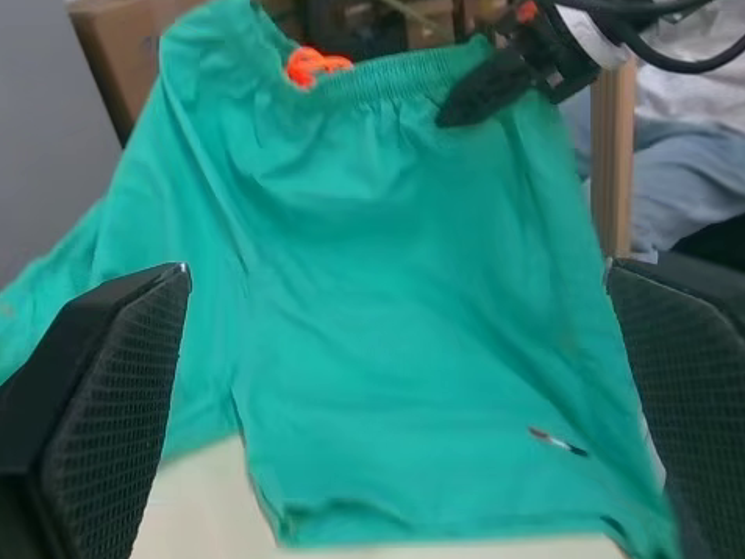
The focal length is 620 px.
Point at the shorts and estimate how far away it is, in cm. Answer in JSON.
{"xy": [381, 300], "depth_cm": 43.7}
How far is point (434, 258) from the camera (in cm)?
43.0
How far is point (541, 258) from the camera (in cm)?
37.3
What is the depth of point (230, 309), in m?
0.448
